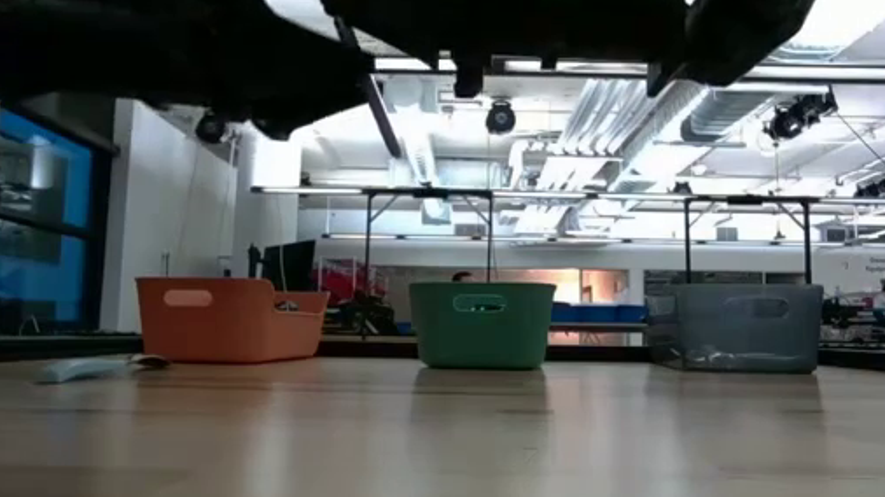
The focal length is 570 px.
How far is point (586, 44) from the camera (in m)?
0.33
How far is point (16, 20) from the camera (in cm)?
31.8
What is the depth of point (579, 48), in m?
0.34
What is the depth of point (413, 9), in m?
0.33
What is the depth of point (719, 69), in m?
0.35
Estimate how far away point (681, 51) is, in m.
0.32
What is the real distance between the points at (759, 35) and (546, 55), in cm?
12.0
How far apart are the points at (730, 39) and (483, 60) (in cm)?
14.4
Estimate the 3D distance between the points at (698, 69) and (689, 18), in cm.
3.1
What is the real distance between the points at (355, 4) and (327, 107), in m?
0.07
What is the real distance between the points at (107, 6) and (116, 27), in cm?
1.6
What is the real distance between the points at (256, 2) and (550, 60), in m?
0.17
